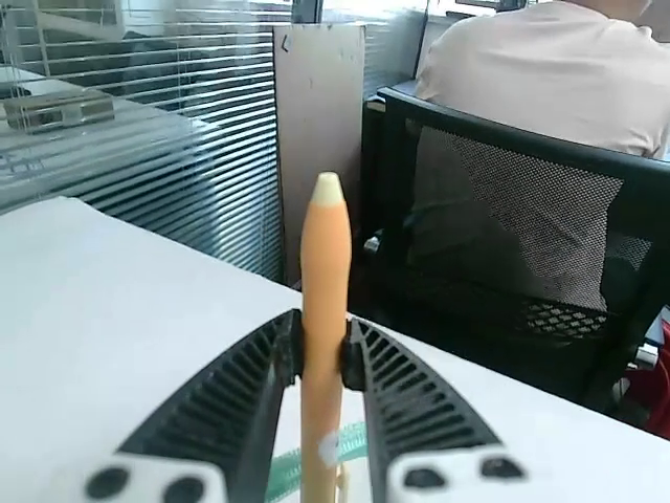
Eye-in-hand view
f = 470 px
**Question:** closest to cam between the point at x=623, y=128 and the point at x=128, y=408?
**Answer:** the point at x=128, y=408

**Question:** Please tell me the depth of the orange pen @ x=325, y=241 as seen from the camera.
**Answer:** 12.3cm

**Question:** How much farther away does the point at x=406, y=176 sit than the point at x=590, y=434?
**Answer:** 32.7cm

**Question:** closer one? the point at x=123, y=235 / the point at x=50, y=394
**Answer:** the point at x=50, y=394

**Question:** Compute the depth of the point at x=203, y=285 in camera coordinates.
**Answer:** 58.6cm

